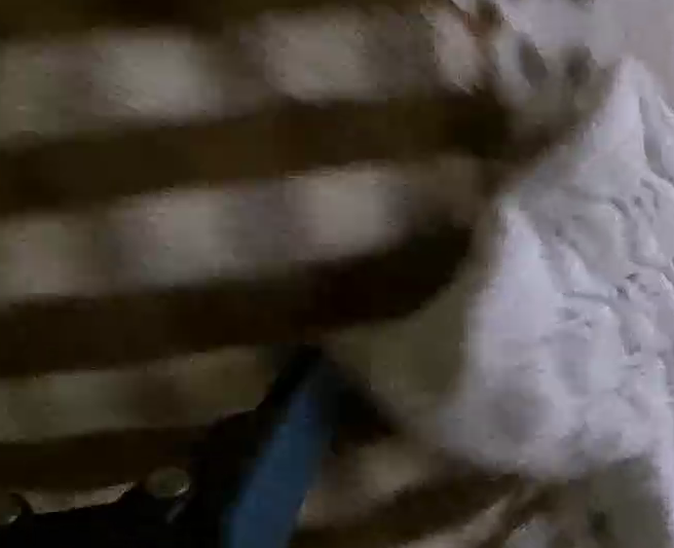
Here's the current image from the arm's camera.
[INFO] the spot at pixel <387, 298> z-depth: 13.3 centimetres.
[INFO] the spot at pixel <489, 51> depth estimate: 13.0 centimetres.
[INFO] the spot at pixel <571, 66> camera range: 14.0 centimetres.
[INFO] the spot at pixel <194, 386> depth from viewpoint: 12.0 centimetres.
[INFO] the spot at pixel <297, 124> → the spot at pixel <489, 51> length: 4.8 centimetres.
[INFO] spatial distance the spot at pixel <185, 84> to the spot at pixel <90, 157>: 2.1 centimetres.
